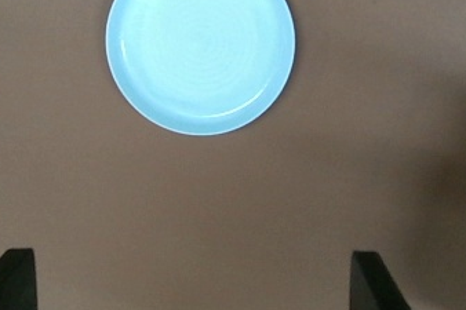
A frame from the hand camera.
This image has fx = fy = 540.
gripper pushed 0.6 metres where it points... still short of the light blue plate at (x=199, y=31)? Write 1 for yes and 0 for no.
0

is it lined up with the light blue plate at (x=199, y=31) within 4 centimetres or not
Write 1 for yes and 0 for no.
0

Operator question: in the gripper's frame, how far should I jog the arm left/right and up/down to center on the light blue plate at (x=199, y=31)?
0.017 metres to the left, then 0.077 metres up

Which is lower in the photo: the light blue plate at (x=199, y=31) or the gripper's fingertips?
the gripper's fingertips

